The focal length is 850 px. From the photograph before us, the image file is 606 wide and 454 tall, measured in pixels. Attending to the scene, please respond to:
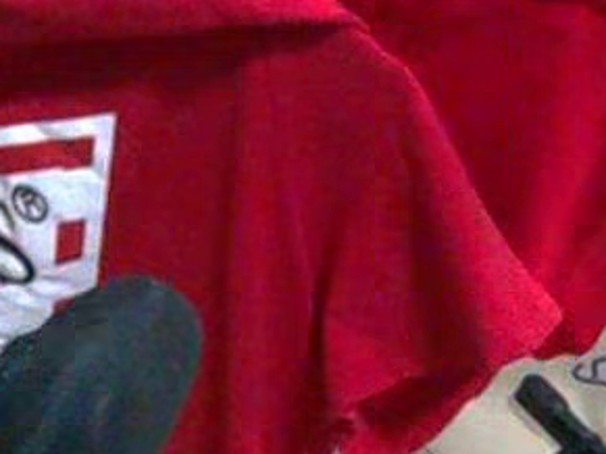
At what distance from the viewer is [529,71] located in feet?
1.21

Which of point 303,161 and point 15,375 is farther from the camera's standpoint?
point 303,161

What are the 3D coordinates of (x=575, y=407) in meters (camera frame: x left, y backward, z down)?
(-0.351, -1.054, 0.233)

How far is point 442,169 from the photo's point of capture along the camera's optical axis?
0.26m

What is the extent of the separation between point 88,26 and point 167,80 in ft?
0.09

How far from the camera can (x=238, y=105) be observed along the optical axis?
0.27 metres

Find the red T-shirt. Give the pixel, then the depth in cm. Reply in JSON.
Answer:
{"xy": [21, 242], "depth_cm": 33.6}

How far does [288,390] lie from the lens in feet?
1.13

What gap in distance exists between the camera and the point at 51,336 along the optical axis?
0.08 m

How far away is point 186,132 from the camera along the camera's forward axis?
0.923 feet

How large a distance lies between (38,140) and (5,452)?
0.24m

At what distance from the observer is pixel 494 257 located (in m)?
0.27

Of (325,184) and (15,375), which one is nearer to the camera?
(15,375)

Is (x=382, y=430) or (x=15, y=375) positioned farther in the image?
(x=382, y=430)

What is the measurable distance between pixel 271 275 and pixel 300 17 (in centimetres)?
10.3

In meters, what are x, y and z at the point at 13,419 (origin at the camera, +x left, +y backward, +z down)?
(0.023, -0.069, 0.016)

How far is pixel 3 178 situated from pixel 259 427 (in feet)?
0.46

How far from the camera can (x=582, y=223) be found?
1.314 ft
